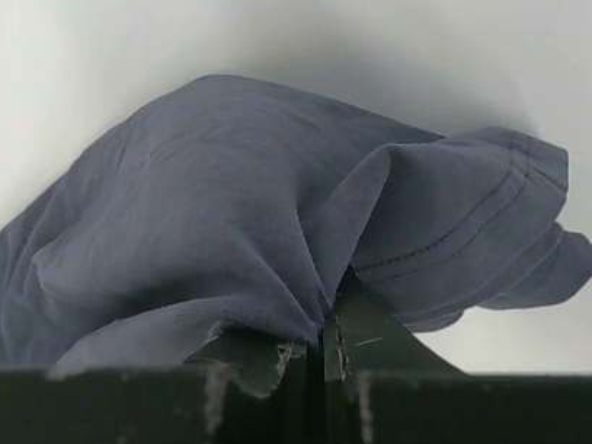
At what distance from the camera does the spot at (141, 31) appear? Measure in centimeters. 30cm.
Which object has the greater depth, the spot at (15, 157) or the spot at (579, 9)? The spot at (15, 157).
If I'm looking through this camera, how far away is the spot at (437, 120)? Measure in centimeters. 27cm.
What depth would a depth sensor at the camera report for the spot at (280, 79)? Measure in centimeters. 29cm.
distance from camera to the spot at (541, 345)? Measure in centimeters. 27cm.
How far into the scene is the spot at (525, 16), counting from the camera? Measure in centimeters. 25cm.
